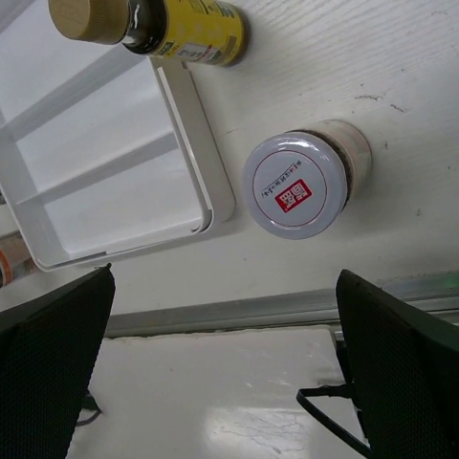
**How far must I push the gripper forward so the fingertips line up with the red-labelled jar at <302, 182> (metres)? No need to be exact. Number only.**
0.07

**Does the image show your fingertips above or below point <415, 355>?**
above

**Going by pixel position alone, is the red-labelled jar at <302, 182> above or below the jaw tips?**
above

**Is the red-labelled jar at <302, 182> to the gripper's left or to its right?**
right

